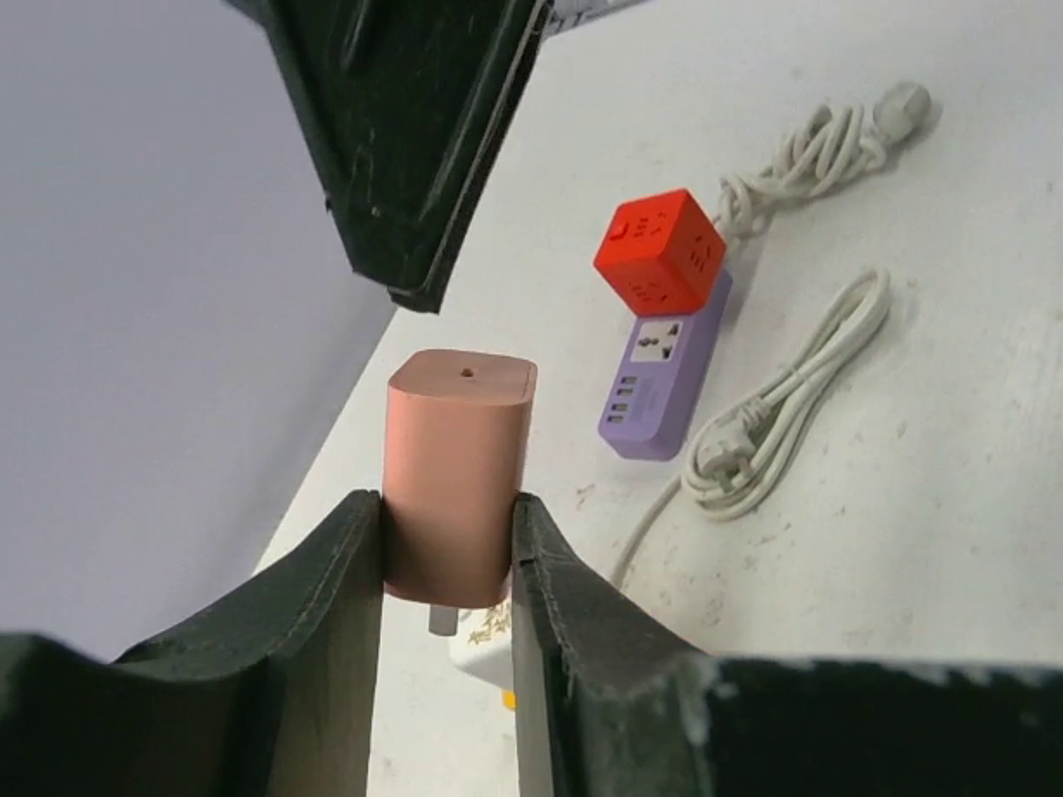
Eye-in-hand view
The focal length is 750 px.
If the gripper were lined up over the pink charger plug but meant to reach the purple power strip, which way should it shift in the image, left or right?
right
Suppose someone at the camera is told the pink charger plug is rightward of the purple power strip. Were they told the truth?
no
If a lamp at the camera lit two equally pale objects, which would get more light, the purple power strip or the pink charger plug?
the pink charger plug
